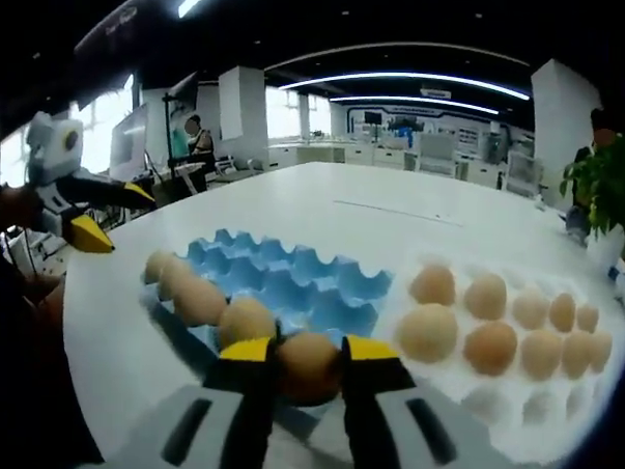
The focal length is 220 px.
The camera sees the brown egg at pixel (308, 368) at a depth of 0.09 meters.
From the look of it, the blue egg tray at pixel (285, 280) is 0.19 meters from the camera.
Along the camera's viewing axis, the spot at pixel (310, 91) is 5.58 meters out.
The depth of the spot at pixel (339, 243) is 0.32 meters.
In this photo, of the spot at pixel (261, 77) and the spot at pixel (426, 93), the one closer to the camera is the spot at pixel (261, 77).
From the camera's viewpoint, the closer of the spot at pixel (445, 119) and the spot at pixel (136, 269) is the spot at pixel (136, 269).
